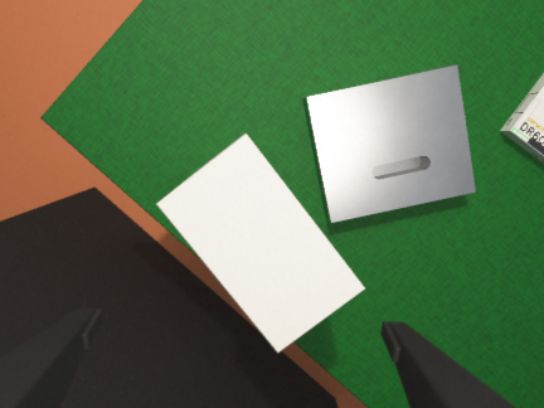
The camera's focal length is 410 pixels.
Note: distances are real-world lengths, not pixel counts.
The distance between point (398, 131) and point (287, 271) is 27.3 cm.
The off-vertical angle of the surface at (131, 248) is 0°.
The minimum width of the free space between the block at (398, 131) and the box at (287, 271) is 1.9 cm.
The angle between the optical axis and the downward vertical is 11°.
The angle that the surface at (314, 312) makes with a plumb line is 90°.
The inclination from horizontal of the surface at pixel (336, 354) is 0°.
